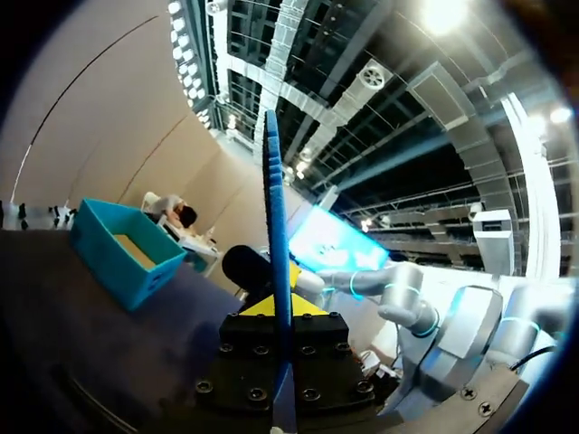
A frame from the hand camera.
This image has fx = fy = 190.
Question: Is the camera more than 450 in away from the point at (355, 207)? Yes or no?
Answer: No

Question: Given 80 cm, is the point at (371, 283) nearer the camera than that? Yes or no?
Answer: Yes

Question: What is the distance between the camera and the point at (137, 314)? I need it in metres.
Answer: 0.333 m

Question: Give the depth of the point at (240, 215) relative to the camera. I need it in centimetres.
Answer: 247.8 cm

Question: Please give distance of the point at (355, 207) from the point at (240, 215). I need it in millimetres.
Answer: 5446 mm

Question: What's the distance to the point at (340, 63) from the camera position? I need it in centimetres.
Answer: 300.9 cm

